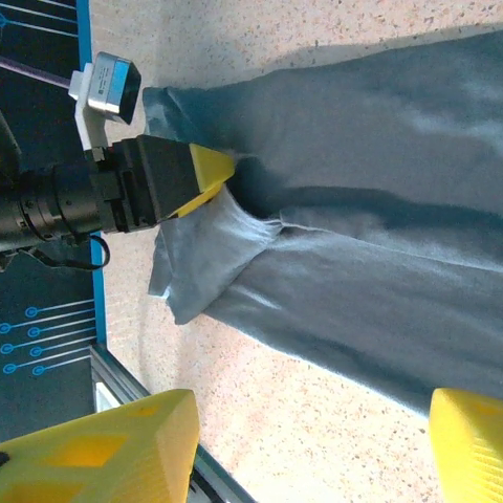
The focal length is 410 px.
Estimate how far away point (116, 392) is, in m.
0.68
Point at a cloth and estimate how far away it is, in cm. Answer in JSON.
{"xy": [422, 227], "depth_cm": 24.1}
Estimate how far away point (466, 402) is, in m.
0.08
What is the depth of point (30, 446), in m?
0.07
